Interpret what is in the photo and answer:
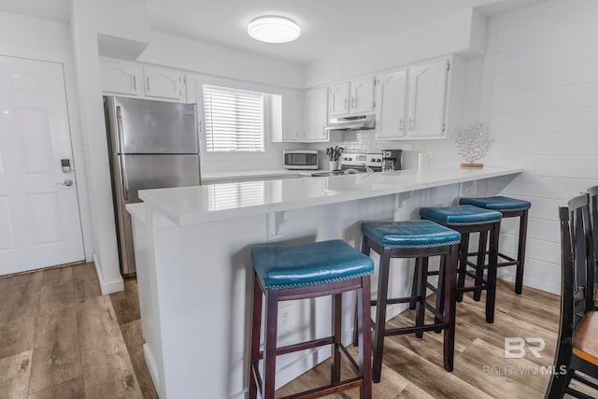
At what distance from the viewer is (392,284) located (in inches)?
84.0

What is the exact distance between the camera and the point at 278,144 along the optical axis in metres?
4.68

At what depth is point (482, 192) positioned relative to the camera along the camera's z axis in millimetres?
2953

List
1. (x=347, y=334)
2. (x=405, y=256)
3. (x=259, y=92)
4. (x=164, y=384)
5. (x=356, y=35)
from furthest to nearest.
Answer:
(x=259, y=92)
(x=356, y=35)
(x=347, y=334)
(x=405, y=256)
(x=164, y=384)

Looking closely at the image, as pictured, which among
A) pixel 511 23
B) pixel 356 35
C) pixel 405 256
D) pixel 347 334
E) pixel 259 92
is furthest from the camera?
pixel 259 92

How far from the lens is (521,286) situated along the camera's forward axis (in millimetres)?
2543

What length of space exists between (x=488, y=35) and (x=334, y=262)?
2989 mm

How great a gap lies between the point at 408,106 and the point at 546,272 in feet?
6.69

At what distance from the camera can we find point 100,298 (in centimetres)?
248

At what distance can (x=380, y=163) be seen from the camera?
3734 millimetres

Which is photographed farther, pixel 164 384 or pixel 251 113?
pixel 251 113

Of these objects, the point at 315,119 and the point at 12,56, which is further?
the point at 315,119

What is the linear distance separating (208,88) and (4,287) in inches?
116

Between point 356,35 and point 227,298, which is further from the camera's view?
point 356,35

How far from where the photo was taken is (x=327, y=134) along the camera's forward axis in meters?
4.27

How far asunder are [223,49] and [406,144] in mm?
2571

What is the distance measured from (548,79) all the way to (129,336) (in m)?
3.80

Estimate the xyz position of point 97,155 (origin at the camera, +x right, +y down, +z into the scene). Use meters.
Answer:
(-1.65, -0.36, 2.44)

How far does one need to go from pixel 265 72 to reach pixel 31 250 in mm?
3401

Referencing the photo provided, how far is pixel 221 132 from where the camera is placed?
162 inches

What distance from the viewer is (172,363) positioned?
1188mm

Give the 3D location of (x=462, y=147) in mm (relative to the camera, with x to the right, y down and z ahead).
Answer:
(1614, -515, 2924)

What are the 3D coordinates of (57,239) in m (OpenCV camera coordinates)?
(-2.56, 0.43, 3.15)
